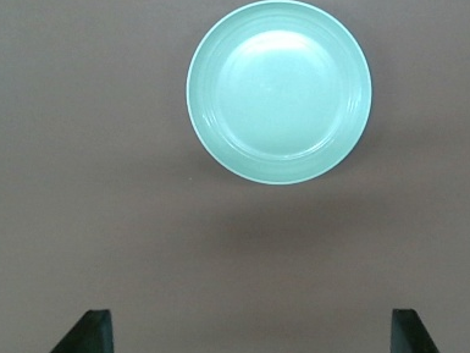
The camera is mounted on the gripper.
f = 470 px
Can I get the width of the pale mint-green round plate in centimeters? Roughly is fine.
roughly 20 centimetres
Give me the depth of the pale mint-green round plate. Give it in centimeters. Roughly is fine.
roughly 52 centimetres
